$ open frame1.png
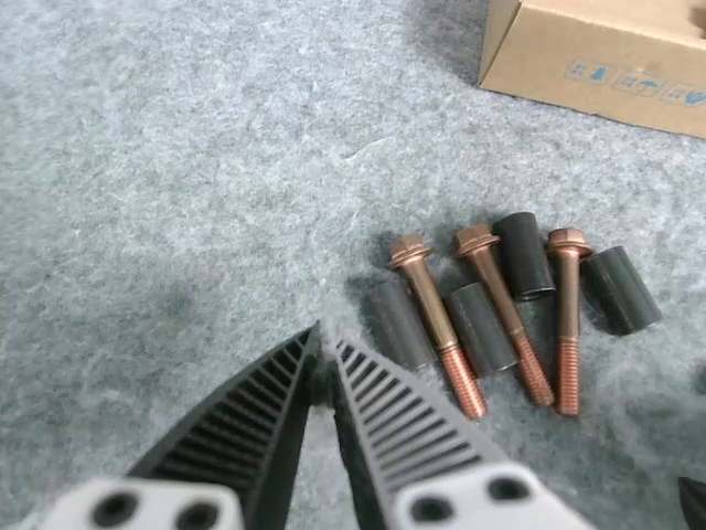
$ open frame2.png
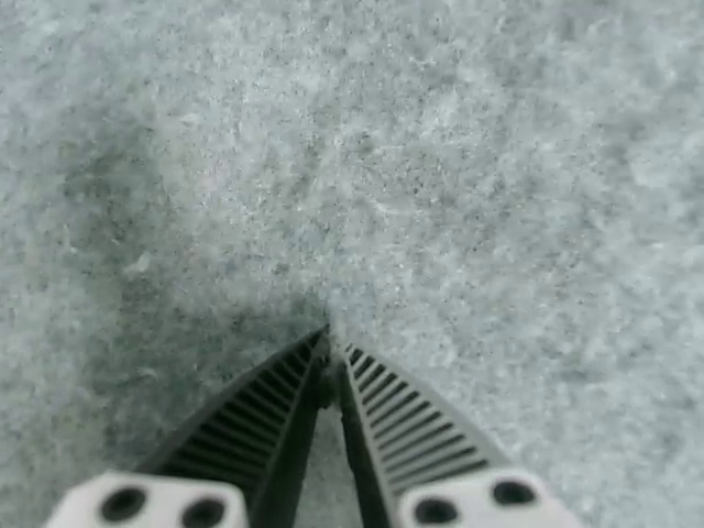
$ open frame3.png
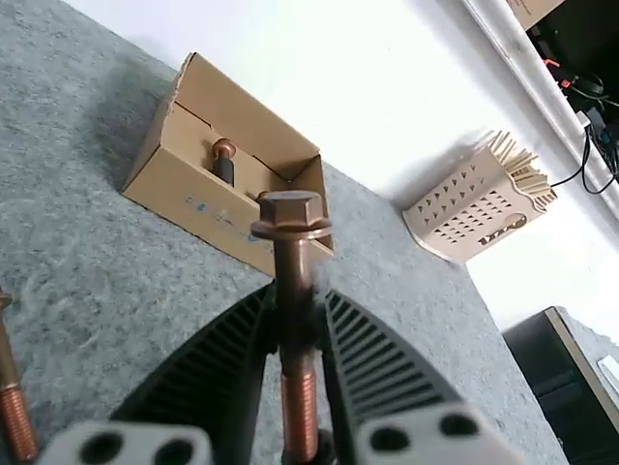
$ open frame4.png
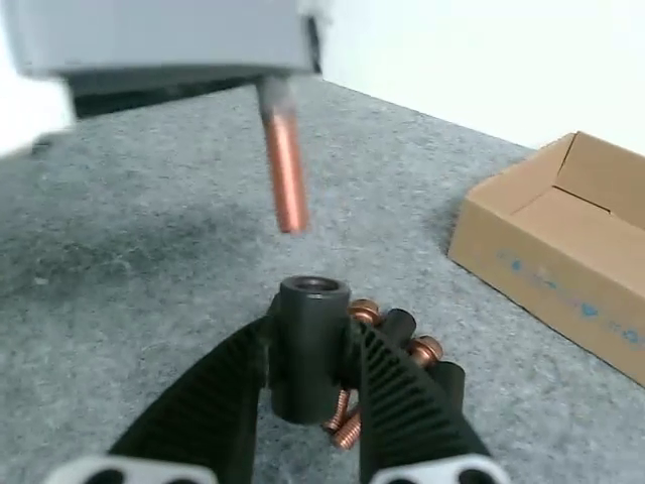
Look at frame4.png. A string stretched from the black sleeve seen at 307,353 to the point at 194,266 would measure 19 centimeters.
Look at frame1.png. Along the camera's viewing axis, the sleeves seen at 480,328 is 18 centimeters out.
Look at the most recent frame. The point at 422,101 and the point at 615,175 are 20 centimeters apart.
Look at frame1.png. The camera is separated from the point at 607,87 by 22 centimeters.
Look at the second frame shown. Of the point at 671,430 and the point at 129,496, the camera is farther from the point at 671,430.
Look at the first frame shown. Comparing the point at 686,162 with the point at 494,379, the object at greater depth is the point at 686,162.
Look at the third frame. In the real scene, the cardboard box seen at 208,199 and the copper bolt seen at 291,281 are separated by 19 centimeters, point to point.
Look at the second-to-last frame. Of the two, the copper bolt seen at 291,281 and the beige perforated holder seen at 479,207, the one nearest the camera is the copper bolt.
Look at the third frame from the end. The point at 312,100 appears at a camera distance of 14 centimeters.
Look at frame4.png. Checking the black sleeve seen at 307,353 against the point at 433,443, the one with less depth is the point at 433,443.
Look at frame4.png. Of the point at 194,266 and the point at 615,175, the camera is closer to the point at 194,266.
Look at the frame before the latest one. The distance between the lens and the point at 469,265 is 86 centimeters.
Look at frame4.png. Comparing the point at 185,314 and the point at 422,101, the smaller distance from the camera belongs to the point at 185,314.
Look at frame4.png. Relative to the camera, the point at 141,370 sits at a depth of 23 centimeters.
